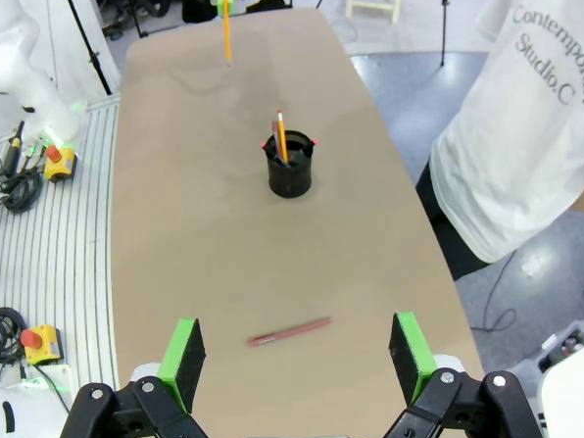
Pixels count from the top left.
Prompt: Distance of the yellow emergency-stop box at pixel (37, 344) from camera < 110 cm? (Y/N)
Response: Y

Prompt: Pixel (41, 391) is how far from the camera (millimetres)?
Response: I'd estimate 566 mm.

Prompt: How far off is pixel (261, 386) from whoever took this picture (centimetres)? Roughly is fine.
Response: Its depth is about 51 cm.

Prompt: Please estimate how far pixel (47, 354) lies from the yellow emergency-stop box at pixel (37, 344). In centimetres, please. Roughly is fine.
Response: Straight line: 3 cm.

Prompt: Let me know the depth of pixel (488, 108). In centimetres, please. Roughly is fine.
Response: That's 57 cm.

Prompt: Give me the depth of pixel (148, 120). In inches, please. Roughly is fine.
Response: 30 in.

